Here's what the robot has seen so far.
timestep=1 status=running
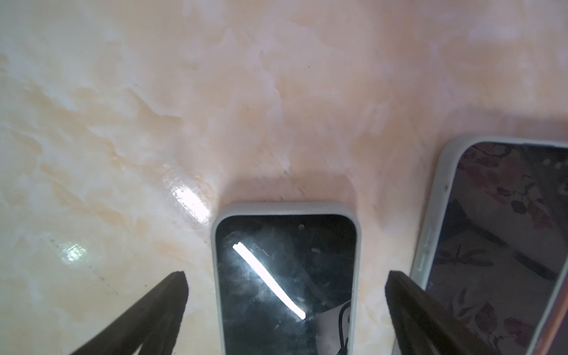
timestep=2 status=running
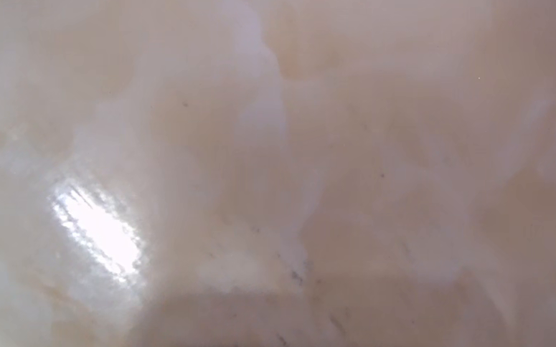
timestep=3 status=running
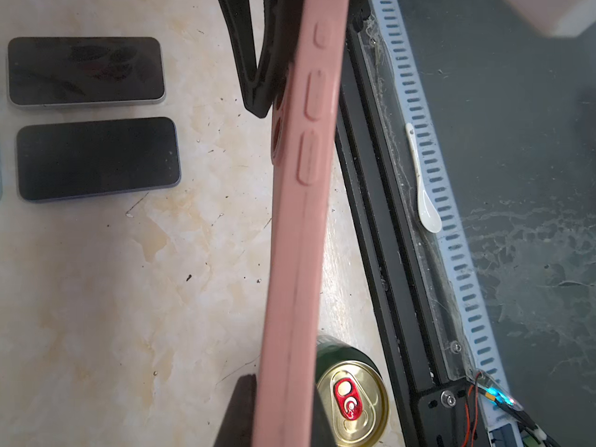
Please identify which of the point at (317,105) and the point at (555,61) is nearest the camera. point at (317,105)
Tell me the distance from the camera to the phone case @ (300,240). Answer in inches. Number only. 2.5
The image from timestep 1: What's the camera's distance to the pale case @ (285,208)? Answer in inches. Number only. 4.3
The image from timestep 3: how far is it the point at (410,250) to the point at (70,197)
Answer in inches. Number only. 14.3
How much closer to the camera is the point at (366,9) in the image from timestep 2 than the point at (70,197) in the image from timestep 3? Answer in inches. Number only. 8.2
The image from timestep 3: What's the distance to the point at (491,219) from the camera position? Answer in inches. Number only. 16.0
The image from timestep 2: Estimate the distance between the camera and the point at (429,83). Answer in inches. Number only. 3.0
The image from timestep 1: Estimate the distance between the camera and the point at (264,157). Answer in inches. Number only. 4.2
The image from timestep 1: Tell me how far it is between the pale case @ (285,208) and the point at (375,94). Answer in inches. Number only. 2.7
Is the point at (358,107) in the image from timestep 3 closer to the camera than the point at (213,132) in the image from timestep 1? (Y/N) N
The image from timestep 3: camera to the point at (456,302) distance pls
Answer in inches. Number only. 14.7
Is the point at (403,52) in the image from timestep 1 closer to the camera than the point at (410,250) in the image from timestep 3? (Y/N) Y
